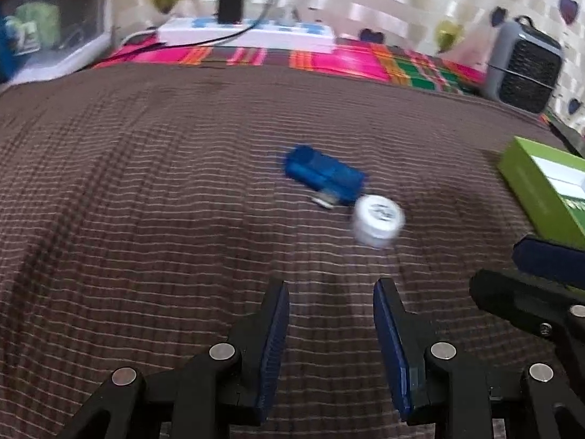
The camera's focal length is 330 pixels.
Tell me how far it is between the white bottle located at (378, 219) and the cloth located at (110, 217). In cm, please. Answer in JSON.
Answer: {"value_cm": 15.6}
Looking at the white bottle, how wide is it in cm? Answer in JSON.
Answer: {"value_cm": 2.8}
How far off is the green box located at (536, 178) from whoever took this picture in cm? Answer in JSON.
Answer: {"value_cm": 22.7}
